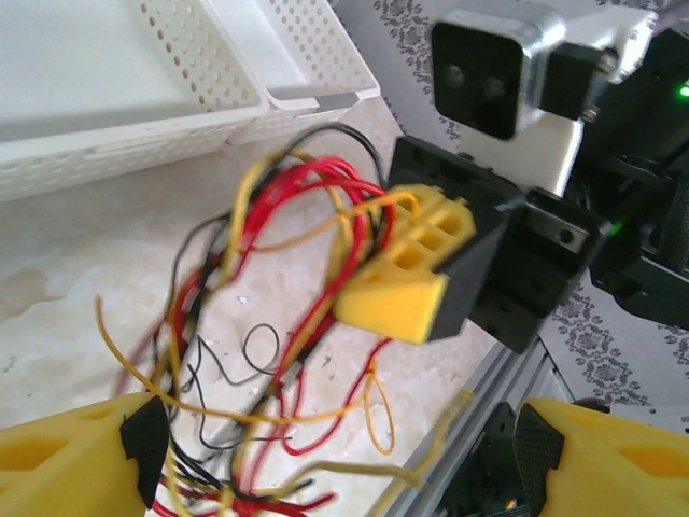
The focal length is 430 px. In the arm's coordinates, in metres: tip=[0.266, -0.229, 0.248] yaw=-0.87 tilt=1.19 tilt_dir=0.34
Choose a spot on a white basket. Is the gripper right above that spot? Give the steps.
White basket: at (115, 86)
Going straight down, the gripper lands at: (69, 495)
Error right in the image ≈ -0.069 m (as if seen from straight overhead; perspective puts the point's pixel right of the landing spot)
Error up in the image ≈ 0.307 m
Image right, in the arm's axes = (cos(yaw), sin(yaw)) = (cos(-0.87), sin(-0.87)) = (0.645, -0.764)
Image up, in the arm's axes = (-sin(yaw), cos(yaw)) = (0.764, 0.645)
Move = error right × image right + error up × image up = -0.069 × (0.645, -0.764) + 0.307 × (0.764, 0.645) = (0.190, 0.251) m
Target = tip + move = (0.266, -0.229) + (0.190, 0.251) = (0.456, 0.022) m
Distance to move = √(0.190² + 0.251²) = 0.315 m
Lined up (within 0.02 m)? 0.315 ≥ 0.02, so no
